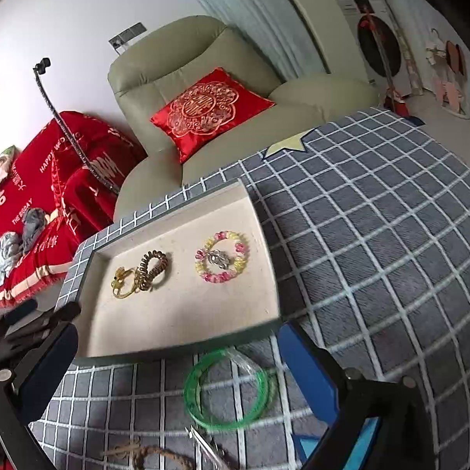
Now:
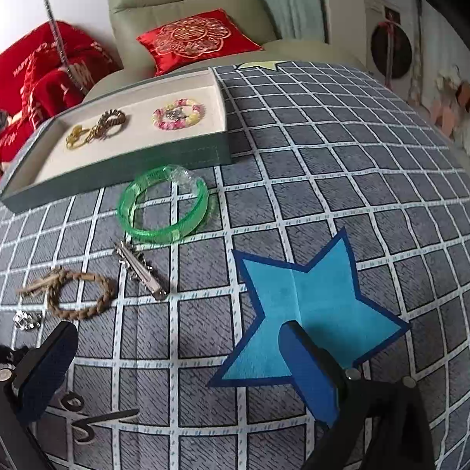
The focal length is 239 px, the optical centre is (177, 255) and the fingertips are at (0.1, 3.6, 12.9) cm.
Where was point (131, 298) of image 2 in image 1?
out of view
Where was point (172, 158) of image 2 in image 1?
[229, 341]
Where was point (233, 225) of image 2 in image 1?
[292, 409]
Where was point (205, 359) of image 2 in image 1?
out of view
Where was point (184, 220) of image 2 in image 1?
[248, 416]
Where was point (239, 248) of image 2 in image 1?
[297, 431]
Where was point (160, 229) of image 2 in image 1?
[227, 421]
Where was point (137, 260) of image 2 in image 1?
[210, 446]
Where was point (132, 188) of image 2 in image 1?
[194, 373]
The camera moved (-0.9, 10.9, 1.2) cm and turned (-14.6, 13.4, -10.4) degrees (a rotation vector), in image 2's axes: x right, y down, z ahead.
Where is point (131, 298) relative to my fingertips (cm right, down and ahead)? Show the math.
Same point in image 1: out of view, so can't triangulate
Depth ≈ 16.1 cm
Right of the camera = (x - centre x) * depth / focal length = (131 - 177) * 16.1 / 239 = -3.1 cm
Down from the camera = (y - centre y) * depth / focal length = (298 - 255) * 16.1 / 239 = 2.9 cm
Offset = (right, down, depth) - fingertips = (-3.1, 2.9, 16.1) - (0.1, 3.6, 12.9) = (-3.2, -0.7, 3.2) cm
Is that point where the fingertips would close? no
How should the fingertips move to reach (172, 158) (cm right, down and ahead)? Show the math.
Same point in image 1: (229, 341)
Lens distortion: too large to triangulate
Depth ≈ 19.6 cm
Right of the camera ≈ -0.4 cm
Down from the camera ≈ -8.4 cm
Offset = (right, down, depth) - fingertips = (-0.4, -8.4, 19.6) - (0.1, 3.6, 12.9) = (-0.5, -12.0, 6.7) cm
Is that point where the fingertips would close? no
